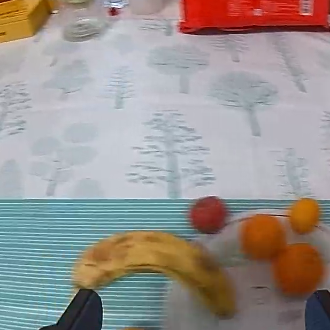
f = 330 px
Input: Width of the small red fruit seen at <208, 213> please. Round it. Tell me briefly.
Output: Close to 0.03 m.
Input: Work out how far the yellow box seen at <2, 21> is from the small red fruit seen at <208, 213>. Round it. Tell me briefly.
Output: Around 0.52 m, point to point.
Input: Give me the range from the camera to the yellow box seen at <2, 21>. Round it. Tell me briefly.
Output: About 0.44 m.
